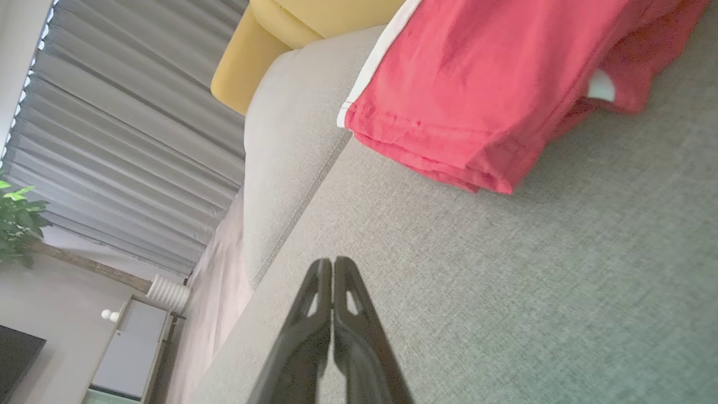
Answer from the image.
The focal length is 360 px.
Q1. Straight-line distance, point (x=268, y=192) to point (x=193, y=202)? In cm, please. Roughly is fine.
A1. Around 332 cm.

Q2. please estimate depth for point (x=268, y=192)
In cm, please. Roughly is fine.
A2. Around 71 cm.

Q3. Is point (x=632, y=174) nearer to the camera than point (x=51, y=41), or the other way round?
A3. Point (x=632, y=174).

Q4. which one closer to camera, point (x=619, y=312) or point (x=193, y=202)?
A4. Point (x=619, y=312).

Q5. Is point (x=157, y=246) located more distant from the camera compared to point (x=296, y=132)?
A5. Yes.

